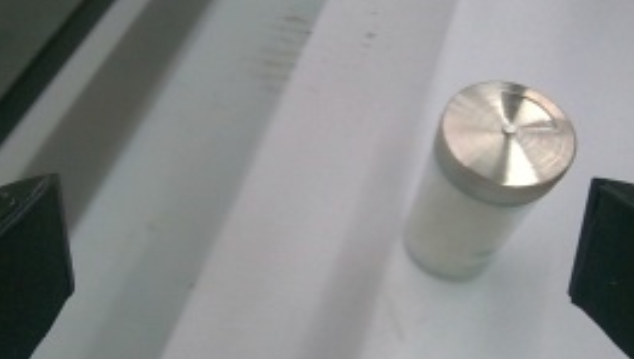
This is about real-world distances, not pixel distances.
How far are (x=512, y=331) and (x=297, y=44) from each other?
0.820 ft

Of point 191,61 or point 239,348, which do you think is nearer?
point 239,348

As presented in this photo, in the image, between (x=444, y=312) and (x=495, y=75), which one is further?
(x=495, y=75)

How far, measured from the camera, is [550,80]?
0.40 metres

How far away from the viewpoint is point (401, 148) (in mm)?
363

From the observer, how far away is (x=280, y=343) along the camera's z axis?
296mm

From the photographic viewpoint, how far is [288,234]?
328mm

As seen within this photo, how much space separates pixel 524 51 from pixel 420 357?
248mm

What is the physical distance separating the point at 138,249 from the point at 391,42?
0.25m

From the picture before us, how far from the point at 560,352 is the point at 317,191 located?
6.42 inches

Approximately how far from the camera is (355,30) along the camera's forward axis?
42.0 centimetres

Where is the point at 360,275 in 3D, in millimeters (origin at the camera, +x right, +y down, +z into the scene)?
(25, 57, 317)

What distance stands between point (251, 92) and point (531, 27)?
22.8 centimetres

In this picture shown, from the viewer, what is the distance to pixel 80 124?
366 millimetres

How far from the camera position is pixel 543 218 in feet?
1.11

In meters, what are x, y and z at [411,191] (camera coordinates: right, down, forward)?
(0.060, 0.007, 0.347)

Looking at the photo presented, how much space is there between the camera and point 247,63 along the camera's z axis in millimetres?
398

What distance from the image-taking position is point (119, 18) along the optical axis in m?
0.42

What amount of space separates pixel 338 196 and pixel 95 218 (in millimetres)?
159

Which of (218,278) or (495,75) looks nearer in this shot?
(218,278)

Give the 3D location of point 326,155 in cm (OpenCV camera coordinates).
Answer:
(0.6, -1.7, 35.8)
